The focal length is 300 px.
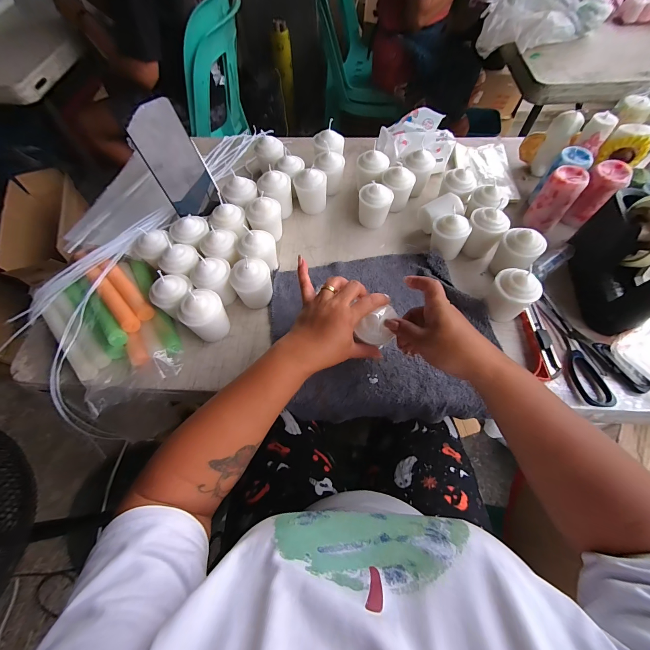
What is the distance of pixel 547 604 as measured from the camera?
0.658 ft

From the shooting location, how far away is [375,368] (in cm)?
41.2

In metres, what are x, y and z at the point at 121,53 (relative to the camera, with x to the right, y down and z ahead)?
(-0.607, -0.811, 0.894)

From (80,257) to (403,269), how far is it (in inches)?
19.96

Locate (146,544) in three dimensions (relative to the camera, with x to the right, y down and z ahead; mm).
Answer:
(-141, 174, 237)

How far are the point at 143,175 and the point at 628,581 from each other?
788 millimetres

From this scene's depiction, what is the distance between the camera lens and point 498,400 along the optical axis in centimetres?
28.2

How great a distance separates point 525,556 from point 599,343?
345 millimetres

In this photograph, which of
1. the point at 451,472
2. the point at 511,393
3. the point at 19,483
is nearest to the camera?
the point at 511,393

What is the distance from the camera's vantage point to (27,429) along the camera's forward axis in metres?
1.139

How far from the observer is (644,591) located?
0.666ft

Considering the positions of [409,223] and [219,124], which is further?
[219,124]

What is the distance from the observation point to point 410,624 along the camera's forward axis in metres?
0.189

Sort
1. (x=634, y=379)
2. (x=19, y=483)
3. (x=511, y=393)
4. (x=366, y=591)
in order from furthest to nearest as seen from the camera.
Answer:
(x=19, y=483) > (x=634, y=379) > (x=511, y=393) > (x=366, y=591)

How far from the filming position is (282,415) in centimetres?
57.4

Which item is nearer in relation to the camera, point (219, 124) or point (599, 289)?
point (599, 289)

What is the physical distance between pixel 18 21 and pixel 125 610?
5.870 feet

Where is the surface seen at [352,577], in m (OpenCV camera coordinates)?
(0.020, 0.183, 0.217)

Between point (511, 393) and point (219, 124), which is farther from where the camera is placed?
point (219, 124)

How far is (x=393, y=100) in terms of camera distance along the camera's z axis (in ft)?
4.166

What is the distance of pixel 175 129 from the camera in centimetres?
43.8

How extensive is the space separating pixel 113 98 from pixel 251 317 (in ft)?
4.911

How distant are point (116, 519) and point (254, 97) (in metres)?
1.885
